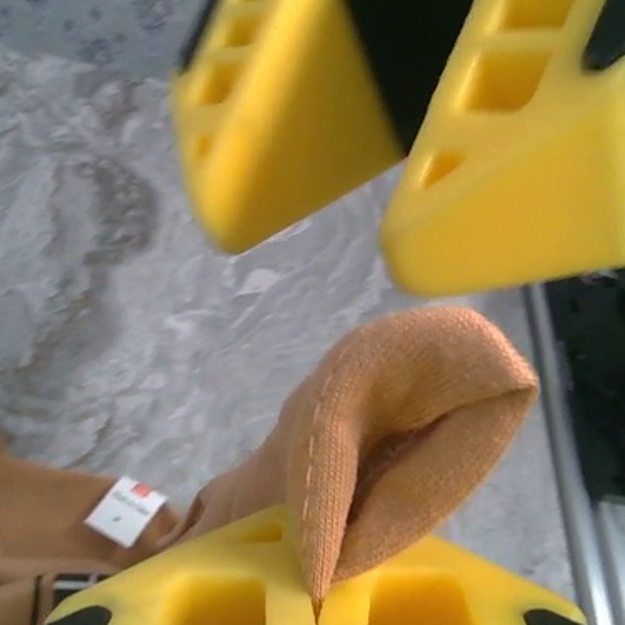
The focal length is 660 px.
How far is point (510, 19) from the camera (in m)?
0.094
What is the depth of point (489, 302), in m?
0.493
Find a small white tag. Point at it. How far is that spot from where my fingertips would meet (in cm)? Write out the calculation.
Where the fingertips would meet: pixel (315, 543), depth: about 9.3 cm
Small white tag: pixel (129, 504), depth: about 32.3 cm
Ahead = object depth - fingertip depth = 32.3 - 9.3 = 23.0 cm
Right of the fingertips: about -8.9 cm
Down from the fingertips: about 6.7 cm
Total distance = sqrt(ahead^2 + right^2 + down^2) = sqrt(23.0^2 + (-8.9)^2 + 6.7^2) = 25.6 cm
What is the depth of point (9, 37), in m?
0.663
